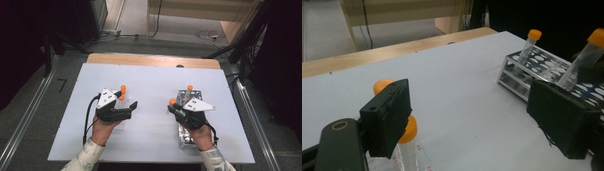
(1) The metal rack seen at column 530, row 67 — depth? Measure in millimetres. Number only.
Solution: 291
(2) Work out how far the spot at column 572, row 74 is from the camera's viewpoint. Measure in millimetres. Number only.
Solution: 173
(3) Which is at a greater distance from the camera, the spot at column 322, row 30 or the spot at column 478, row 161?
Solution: spot at column 322, row 30
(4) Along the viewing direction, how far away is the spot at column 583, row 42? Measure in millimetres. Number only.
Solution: 889
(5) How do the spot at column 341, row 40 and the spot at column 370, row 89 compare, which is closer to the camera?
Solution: spot at column 370, row 89
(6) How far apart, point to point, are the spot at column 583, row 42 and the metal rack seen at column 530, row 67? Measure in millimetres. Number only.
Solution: 881
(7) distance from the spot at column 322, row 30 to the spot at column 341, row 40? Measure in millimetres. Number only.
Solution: 376
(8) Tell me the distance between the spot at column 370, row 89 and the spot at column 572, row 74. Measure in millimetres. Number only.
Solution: 325
